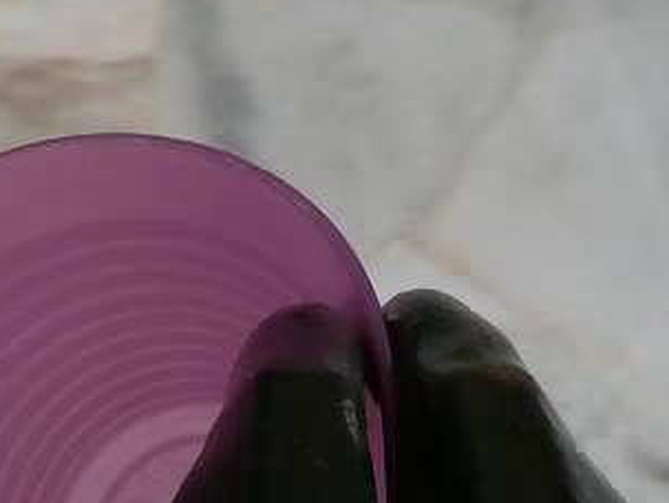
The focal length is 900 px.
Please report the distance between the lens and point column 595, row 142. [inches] 31.9 in
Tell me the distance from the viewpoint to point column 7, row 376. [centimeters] 13.0 cm
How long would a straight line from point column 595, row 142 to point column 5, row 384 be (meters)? 0.744 m
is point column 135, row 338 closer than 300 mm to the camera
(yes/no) yes
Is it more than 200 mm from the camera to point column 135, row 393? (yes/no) no
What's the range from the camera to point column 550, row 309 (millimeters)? 765 mm
